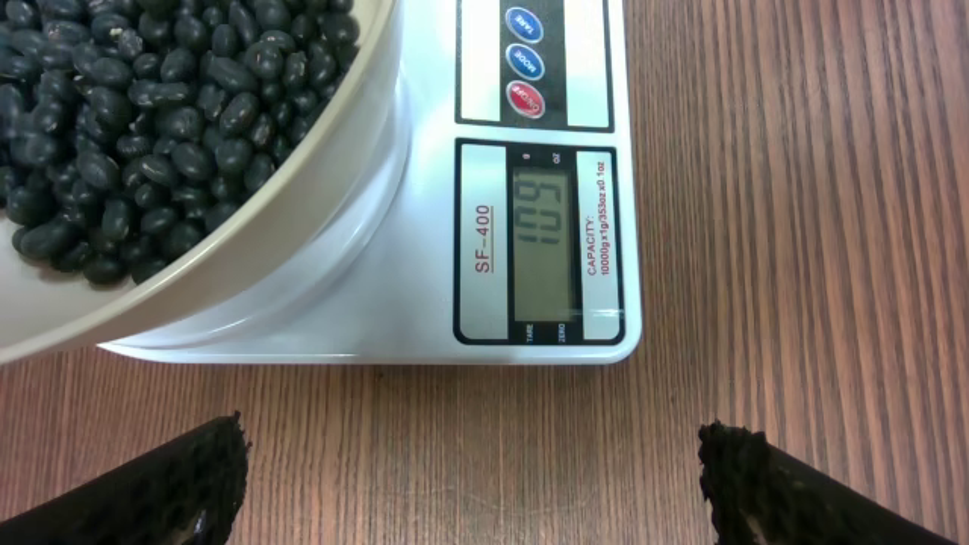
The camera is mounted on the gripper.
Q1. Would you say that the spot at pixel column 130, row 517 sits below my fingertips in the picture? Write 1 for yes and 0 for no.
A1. 1.

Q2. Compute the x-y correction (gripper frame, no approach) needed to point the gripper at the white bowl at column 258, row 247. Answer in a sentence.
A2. To center the white bowl at column 258, row 247 on the tool axis, the gripper moves 38 millimetres left and 40 millimetres up.

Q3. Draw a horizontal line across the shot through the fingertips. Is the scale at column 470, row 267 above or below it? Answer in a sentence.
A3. The scale at column 470, row 267 appears above the fingertips in the shot.

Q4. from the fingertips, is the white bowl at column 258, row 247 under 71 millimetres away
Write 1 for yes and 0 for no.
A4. 1

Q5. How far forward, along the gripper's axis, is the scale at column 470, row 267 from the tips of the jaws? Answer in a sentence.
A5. The approach-axis offset between the TCP and the scale at column 470, row 267 is 71 millimetres.

